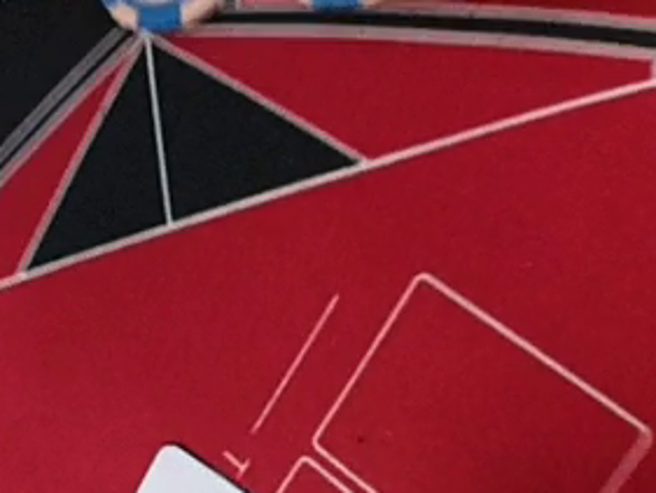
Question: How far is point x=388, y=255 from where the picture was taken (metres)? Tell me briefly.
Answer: In this image, the depth of point x=388, y=255 is roughly 0.132 m.

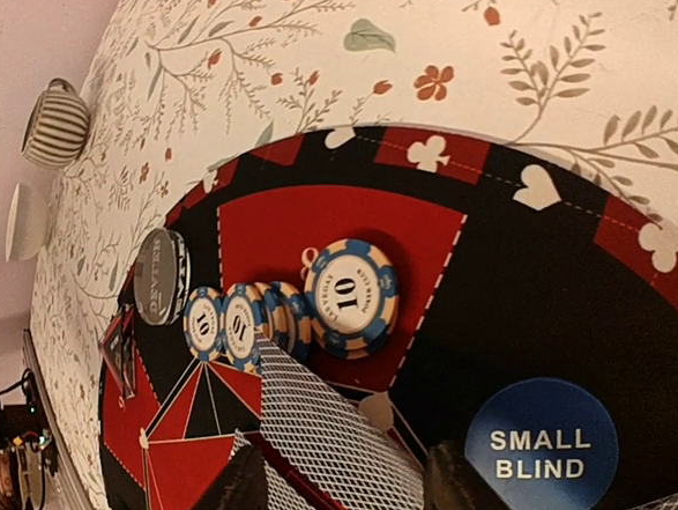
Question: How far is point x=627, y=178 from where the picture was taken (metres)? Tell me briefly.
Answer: In this image, the depth of point x=627, y=178 is roughly 0.094 m.

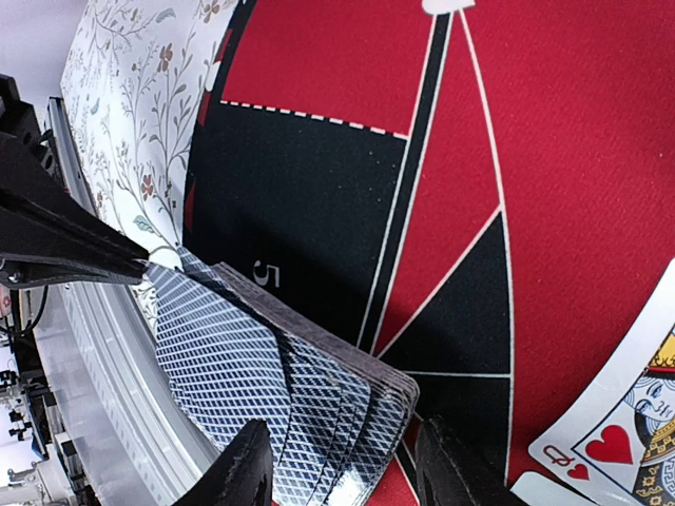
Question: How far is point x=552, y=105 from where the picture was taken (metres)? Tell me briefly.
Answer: In this image, the depth of point x=552, y=105 is roughly 0.070 m.

